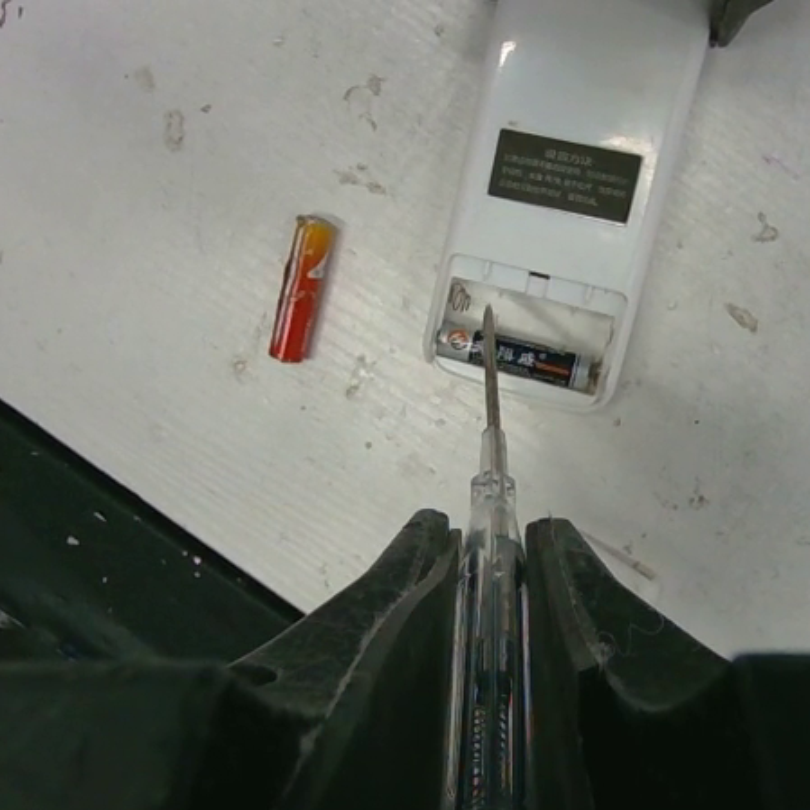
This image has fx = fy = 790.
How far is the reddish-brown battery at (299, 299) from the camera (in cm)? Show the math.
Real size ~ 4.3 cm
Opposite edges: (285, 361), (320, 215)
Apparent size = sqrt((320 - 285)**2 + (361 - 215)**2) = 150 px
Depth = focal length * real size / apparent size = 790 * 4.3 / 150 = 22.6 cm
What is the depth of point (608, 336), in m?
0.213
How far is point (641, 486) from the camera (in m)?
0.233
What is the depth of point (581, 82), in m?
0.196
